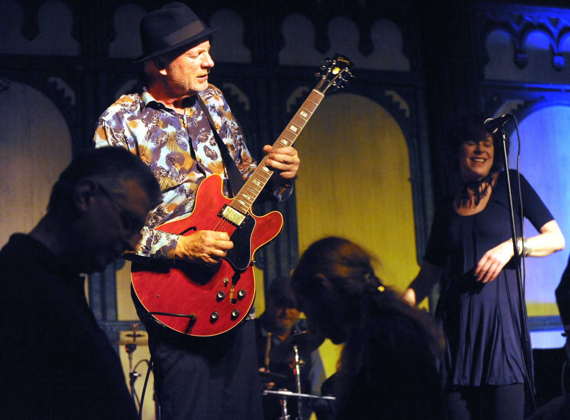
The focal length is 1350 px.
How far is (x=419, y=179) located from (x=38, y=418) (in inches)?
415

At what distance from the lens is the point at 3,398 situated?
2.58 metres

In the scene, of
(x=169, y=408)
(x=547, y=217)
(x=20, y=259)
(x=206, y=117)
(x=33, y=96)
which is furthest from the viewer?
(x=33, y=96)

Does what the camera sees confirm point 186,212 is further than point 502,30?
No

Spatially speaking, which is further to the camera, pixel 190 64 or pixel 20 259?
pixel 190 64

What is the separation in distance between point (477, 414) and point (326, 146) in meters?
6.65

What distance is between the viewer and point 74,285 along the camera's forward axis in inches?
113

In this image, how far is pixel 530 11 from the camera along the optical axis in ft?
44.1

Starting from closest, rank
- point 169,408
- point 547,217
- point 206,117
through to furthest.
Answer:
point 169,408 < point 206,117 < point 547,217

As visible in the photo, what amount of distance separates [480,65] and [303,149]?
6.53 ft

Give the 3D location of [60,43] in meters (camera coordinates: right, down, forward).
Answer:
(-1.95, -1.44, 11.71)

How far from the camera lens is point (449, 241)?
698 cm

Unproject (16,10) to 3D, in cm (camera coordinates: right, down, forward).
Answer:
(-231, -171, 1160)

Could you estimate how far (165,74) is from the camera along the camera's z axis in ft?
17.5

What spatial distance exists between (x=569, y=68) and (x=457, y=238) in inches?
286

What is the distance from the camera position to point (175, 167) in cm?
516

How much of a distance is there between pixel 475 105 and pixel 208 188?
7.88m

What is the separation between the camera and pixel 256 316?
11898 mm

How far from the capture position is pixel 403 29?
44.0 ft

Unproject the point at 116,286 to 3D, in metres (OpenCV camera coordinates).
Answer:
(-1.43, 0.64, 11.41)

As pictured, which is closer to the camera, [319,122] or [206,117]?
[206,117]

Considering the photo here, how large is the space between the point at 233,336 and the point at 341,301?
121 cm

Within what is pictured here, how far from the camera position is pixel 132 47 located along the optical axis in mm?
11984
